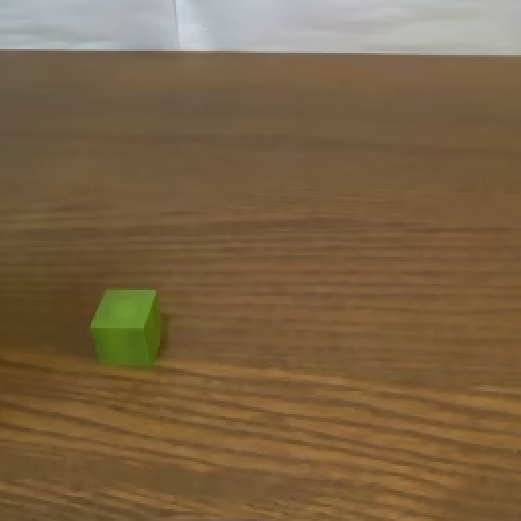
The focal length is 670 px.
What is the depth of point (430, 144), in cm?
49.6
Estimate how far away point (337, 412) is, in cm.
29.9
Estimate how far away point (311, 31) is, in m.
0.640
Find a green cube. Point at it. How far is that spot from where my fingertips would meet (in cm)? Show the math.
Where the fingertips would meet: at (289, 373), depth ≈ 9.9 cm
Green cube: at (130, 323), depth ≈ 32.2 cm
Ahead = object depth - fingertip depth = 32.2 - 9.9 = 22.3 cm
Right of the fingertips ≈ -7.6 cm
Down from the fingertips ≈ 4.4 cm
Straight-line distance = sqrt(ahead^2 + right^2 + down^2) = sqrt(22.3^2 + (-7.6)^2 + 4.4^2) = 24.0 cm
